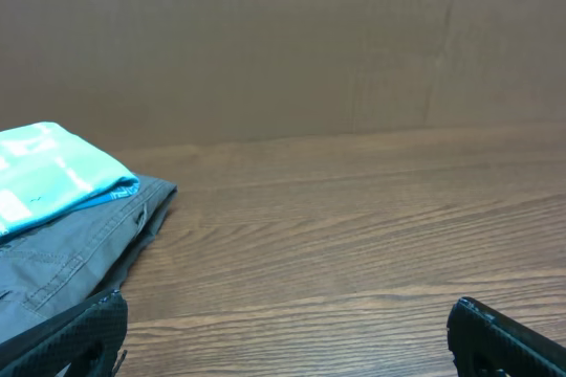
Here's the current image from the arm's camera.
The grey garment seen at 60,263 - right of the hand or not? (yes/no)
no
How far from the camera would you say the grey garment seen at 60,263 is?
Roughly 26.3 centimeters.
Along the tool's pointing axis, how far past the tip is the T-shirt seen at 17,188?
About 20.5 centimeters along the axis.
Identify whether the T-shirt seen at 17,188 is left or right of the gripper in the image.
That's left.
